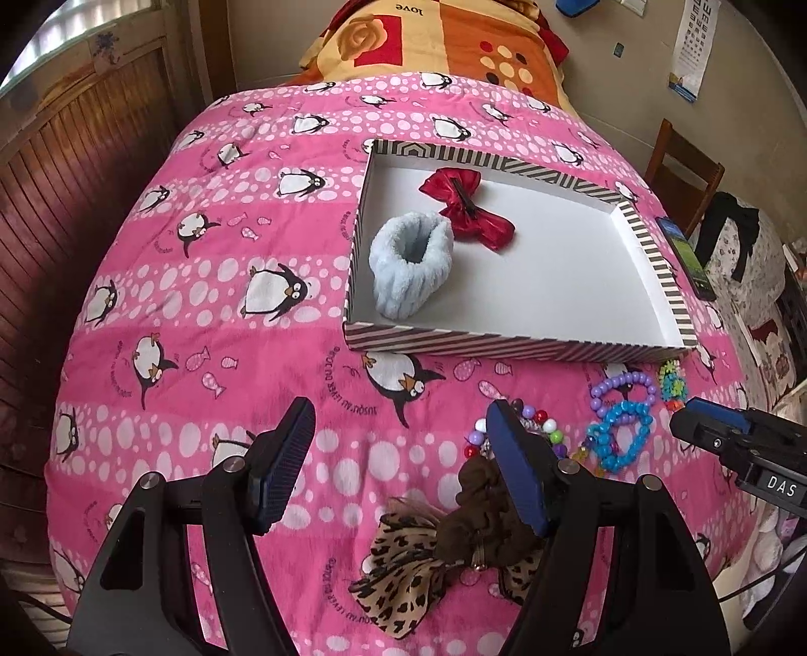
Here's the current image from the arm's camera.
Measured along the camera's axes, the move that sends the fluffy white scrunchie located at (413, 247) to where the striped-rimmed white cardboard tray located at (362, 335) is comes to 3.2 cm to the left, 6.2 cm down and 2.8 cm back.
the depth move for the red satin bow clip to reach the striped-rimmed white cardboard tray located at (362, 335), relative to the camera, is closer
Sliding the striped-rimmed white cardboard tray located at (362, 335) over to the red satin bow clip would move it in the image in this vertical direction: up.
